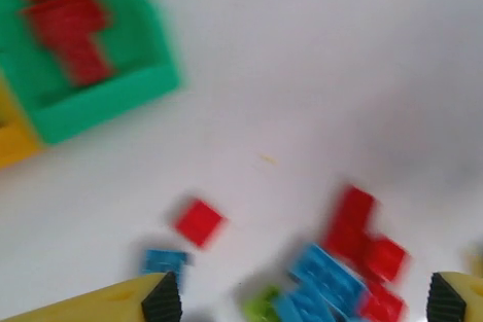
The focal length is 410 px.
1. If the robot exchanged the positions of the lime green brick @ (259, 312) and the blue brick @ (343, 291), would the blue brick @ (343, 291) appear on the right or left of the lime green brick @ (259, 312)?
Left
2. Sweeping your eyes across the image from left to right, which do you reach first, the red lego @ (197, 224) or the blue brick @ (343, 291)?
The red lego
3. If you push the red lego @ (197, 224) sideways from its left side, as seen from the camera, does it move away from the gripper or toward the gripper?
Toward the gripper
